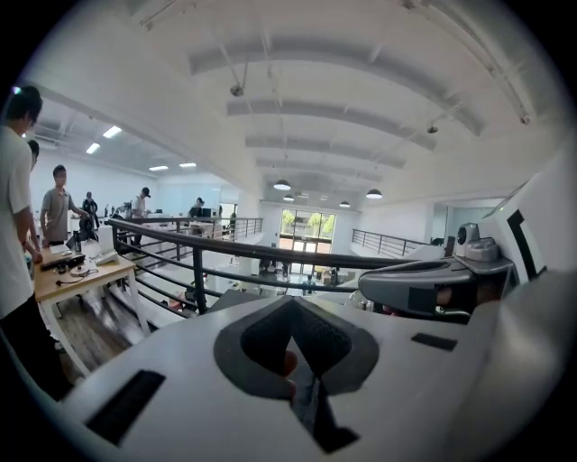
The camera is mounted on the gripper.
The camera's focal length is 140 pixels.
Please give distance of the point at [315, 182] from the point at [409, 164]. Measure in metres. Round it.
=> ~4.04 m
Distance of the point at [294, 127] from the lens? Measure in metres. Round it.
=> Looks like 3.27 m.
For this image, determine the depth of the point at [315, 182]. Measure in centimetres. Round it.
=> The point at [315, 182] sits about 639 cm away.
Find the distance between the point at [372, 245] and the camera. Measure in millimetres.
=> That's 5786 mm.
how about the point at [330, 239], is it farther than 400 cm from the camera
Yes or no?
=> Yes.
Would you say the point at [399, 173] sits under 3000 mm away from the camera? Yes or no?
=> No.
